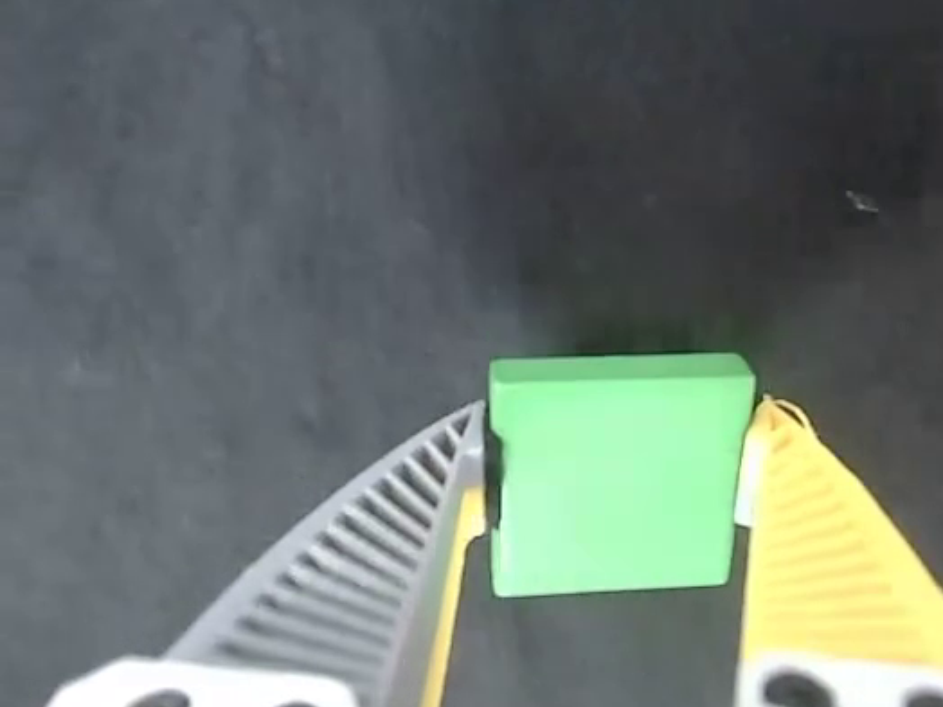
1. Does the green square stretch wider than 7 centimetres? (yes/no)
No
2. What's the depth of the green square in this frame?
Approx. 11.8 centimetres
